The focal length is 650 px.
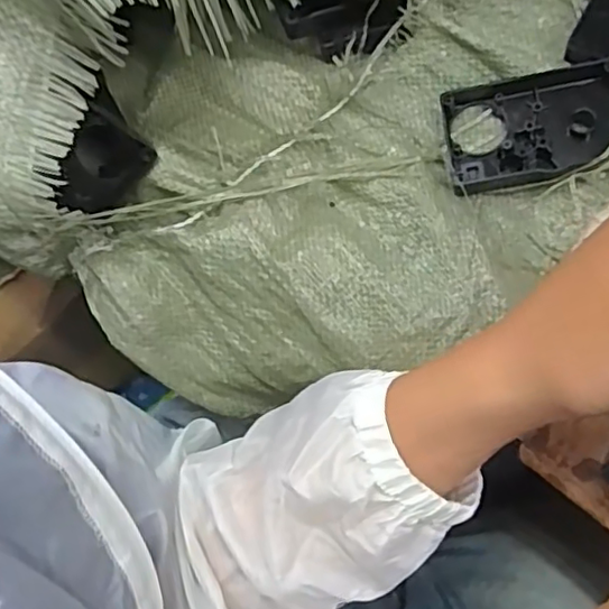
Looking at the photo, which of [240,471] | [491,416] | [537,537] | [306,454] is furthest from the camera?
[537,537]

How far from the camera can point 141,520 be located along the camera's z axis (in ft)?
1.04

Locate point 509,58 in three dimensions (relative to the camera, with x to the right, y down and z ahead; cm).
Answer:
(12.1, -14.4, 38.2)

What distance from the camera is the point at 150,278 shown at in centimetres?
39.3

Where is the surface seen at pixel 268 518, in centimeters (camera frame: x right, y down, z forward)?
(-1.6, 9.9, 30.0)

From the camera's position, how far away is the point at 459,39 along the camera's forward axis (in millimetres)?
388

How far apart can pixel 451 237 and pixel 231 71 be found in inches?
6.83

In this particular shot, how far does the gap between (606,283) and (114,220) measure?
274 mm

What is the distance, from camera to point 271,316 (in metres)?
0.38

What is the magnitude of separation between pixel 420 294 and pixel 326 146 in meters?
0.10

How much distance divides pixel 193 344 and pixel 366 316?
0.11 metres

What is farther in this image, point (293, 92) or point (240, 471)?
point (293, 92)

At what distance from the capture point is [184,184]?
40.5 centimetres

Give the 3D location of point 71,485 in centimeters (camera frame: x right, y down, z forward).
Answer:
(-9.2, 7.2, 26.8)

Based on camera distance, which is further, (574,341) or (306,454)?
(306,454)

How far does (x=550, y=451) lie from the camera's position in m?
0.32

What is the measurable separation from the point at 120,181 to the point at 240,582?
24.6 centimetres

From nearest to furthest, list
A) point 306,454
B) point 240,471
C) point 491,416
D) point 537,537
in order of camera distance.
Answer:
point 491,416, point 306,454, point 240,471, point 537,537

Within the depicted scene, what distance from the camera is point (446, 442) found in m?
0.27

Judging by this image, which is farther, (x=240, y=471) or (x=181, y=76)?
(x=181, y=76)

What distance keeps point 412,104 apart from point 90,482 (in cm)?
28.1

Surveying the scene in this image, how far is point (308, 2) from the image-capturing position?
1.282 ft

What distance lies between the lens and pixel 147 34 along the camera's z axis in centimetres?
44.5
